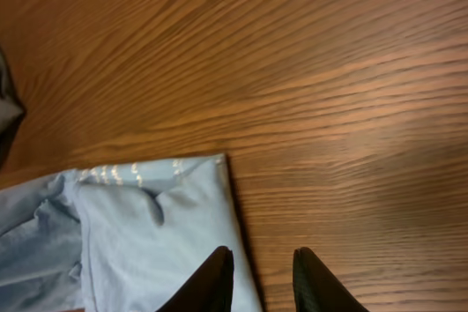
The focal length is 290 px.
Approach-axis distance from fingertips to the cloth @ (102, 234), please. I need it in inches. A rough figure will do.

Approximately 8 in.

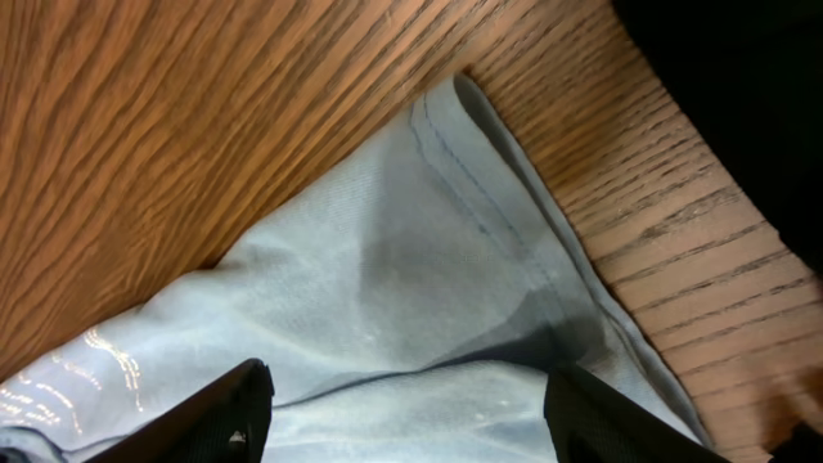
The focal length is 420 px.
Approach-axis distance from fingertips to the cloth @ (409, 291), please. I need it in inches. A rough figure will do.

Approximately 2 in.

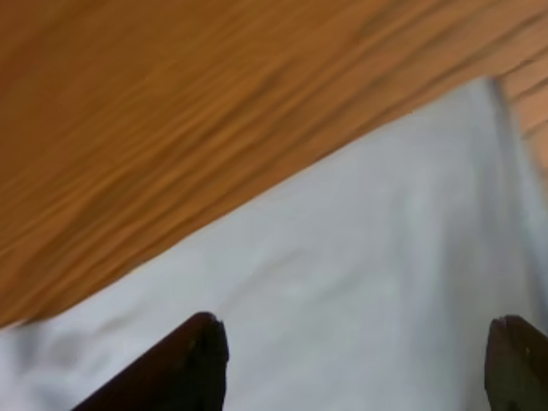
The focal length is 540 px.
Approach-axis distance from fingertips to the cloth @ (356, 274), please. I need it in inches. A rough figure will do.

Approximately 3 in.

